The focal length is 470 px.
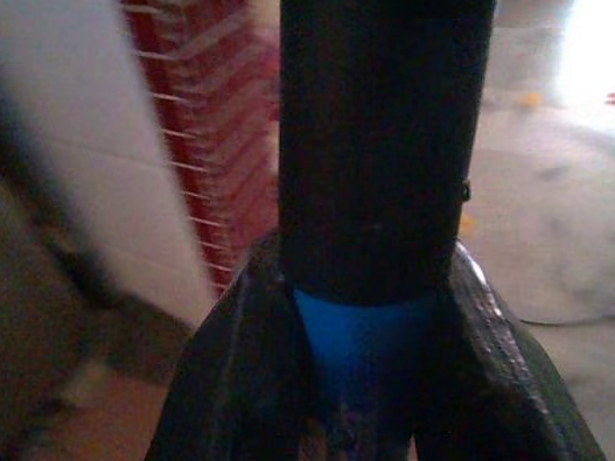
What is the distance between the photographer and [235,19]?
0.570 m

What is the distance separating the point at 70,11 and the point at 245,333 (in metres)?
0.598

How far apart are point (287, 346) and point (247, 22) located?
61.3cm

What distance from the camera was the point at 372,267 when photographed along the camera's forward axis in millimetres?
61

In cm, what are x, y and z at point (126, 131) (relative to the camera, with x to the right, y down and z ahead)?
(-24.4, -13.4, 63.3)

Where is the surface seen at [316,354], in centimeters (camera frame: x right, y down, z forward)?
(0.1, 1.8, 6.8)

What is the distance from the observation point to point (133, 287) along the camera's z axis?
971mm

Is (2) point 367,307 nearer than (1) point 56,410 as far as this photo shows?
Yes

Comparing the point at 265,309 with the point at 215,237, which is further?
the point at 215,237

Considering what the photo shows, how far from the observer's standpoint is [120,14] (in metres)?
0.497

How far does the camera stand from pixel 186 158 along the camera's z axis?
601mm

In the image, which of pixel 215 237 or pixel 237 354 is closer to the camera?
pixel 237 354

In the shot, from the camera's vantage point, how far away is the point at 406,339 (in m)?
0.067

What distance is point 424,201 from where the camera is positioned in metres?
0.059

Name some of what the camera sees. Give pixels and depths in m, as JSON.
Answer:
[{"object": "blue shaft", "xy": [364, 340], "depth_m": 0.065}]

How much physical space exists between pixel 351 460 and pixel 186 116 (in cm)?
52.2

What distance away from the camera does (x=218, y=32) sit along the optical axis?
0.545 meters

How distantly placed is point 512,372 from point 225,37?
0.572 m
